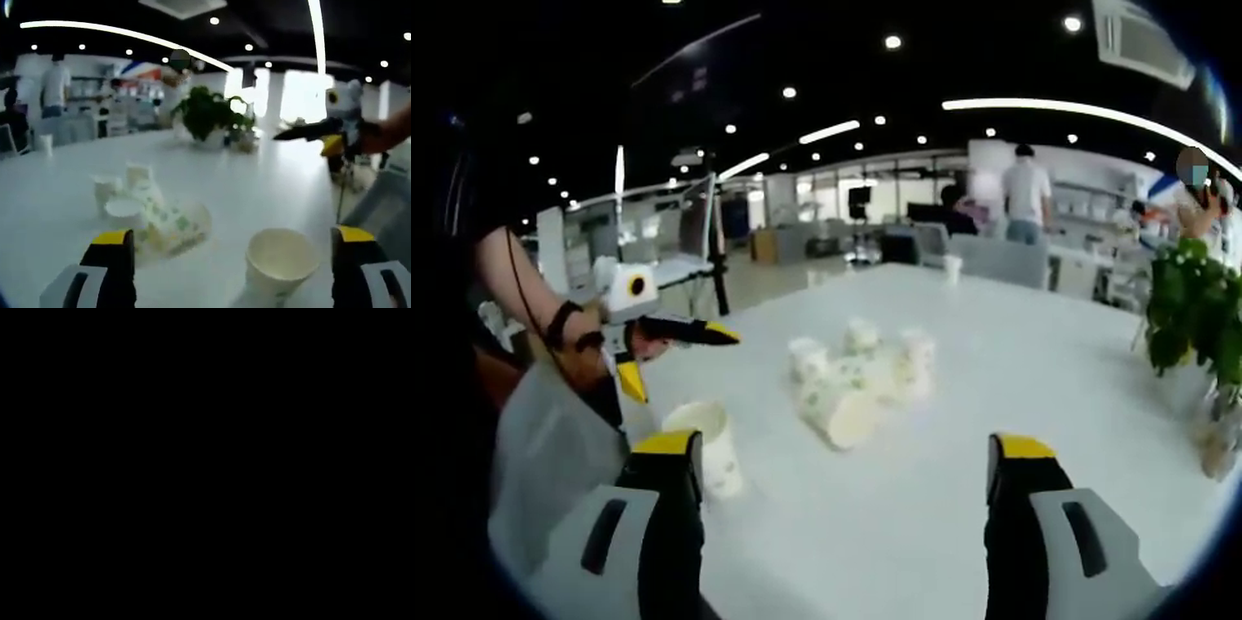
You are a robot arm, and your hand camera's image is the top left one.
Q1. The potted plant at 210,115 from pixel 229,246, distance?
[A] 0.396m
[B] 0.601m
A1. [B]

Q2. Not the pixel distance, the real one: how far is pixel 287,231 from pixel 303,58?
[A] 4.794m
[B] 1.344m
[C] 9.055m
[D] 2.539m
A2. [A]

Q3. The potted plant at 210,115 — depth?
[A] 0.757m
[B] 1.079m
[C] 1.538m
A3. [A]

